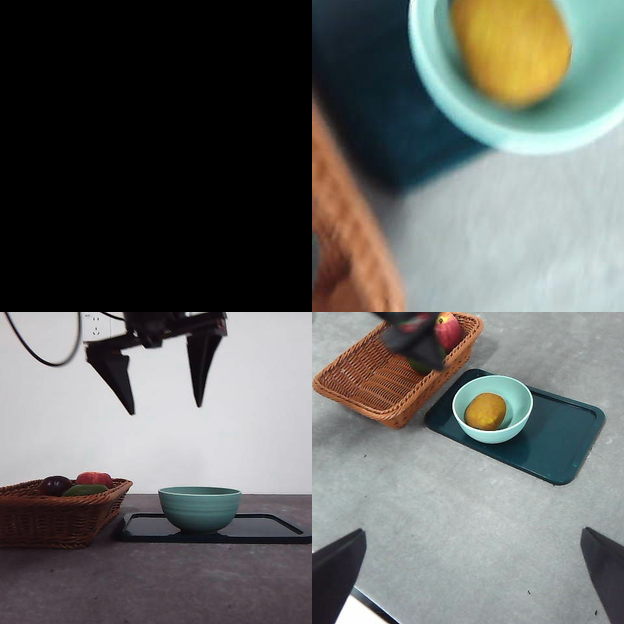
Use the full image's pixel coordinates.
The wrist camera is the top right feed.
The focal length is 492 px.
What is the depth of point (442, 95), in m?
0.235
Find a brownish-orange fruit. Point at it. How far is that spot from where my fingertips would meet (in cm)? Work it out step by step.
Where the fingertips would meet: at (506, 242), depth ≈ 12.3 cm
Brownish-orange fruit: at (511, 35), depth ≈ 24.2 cm
Forward = object depth - fingertip depth = 24.2 - 12.3 = 11.9 cm
Right of the fingertips ≈ 0.3 cm
Down from the fingertips ≈ -7.3 cm
Distance = √(forward² + right² + down²) = √(11.9² + 0.3² + (-7.3)²) = 14.0 cm
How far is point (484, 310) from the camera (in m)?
0.296
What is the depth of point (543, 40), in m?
0.245
